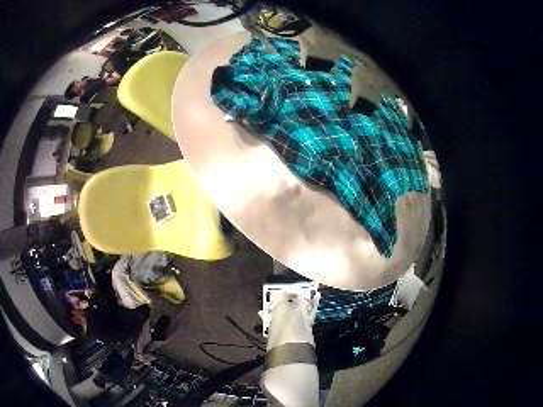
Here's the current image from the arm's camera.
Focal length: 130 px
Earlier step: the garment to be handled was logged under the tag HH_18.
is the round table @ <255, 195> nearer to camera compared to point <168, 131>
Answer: Yes
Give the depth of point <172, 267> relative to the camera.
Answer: 127.3 cm
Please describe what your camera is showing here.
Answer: A fisheye view shows a teal and black plaid garment spread on a round, pale tabletop, with yellow chairs beside it and a cluttered room with people in the background.
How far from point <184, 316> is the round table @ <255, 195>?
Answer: 171.4 cm
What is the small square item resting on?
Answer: A yellow chair seat
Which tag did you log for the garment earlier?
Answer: The garment was logged under the tag HH_18.
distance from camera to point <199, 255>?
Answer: 60.9 cm
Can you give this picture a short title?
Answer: Plaid shirt on a round table
